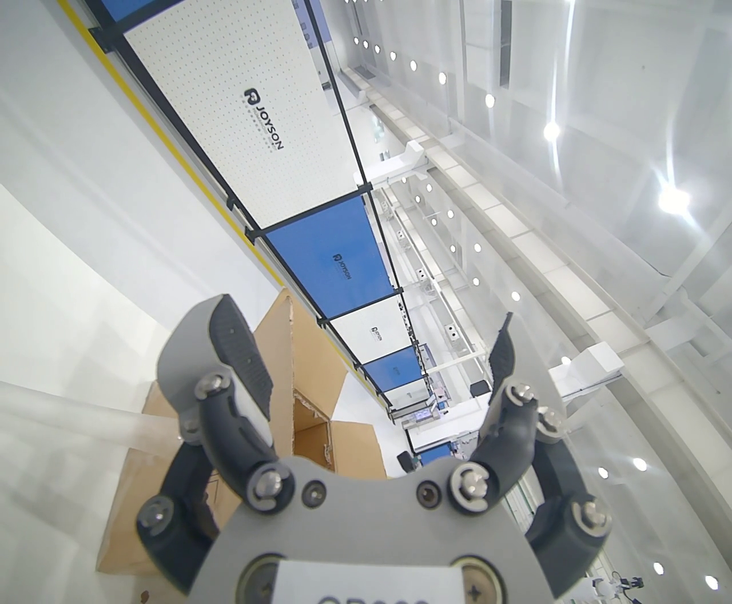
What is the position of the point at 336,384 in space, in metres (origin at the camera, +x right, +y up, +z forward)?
(-0.080, -0.188, 0.619)

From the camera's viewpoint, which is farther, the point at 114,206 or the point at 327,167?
the point at 327,167

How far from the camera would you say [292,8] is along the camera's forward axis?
1.451m

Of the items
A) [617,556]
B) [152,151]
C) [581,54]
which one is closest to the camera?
[152,151]

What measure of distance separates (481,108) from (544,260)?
13.808 ft

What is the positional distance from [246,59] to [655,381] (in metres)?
7.924

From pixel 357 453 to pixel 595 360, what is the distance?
22.753ft

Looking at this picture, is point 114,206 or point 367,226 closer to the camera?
point 114,206

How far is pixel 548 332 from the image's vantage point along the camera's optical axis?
6.686 metres

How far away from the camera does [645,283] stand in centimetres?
492.9

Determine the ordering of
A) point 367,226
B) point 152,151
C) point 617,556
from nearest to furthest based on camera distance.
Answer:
point 152,151 → point 367,226 → point 617,556

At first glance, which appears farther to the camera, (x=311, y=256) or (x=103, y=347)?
(x=311, y=256)

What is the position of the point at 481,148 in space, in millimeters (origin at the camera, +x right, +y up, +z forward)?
(2928, 4126, 7187)

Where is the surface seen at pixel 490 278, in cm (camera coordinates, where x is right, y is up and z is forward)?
(336.5, 66.2, 772.4)

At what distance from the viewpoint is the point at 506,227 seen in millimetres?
6928

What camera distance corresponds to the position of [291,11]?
1462 millimetres

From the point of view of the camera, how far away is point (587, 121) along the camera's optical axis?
15.134ft

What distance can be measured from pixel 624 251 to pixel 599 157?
188.2 centimetres

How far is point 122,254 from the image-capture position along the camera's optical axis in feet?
3.585

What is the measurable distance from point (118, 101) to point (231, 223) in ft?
3.180

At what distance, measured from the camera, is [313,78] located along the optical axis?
1725mm

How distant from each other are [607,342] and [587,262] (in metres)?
1.789

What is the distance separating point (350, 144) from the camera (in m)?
2.098
